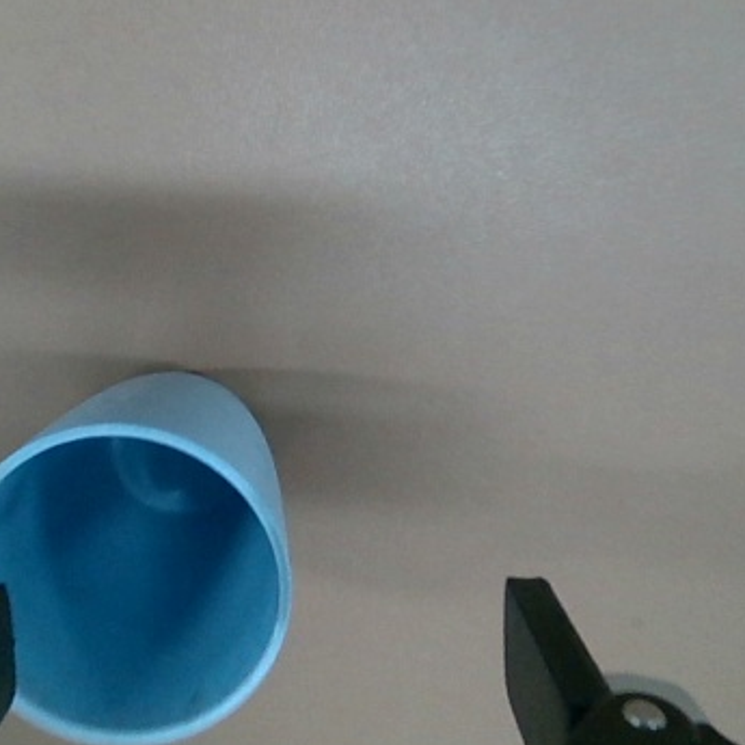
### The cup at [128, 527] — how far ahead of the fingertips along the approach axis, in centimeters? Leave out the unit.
10.9

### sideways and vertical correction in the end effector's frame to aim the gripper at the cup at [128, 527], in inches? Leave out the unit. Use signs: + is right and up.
[-1.9, -1.2]

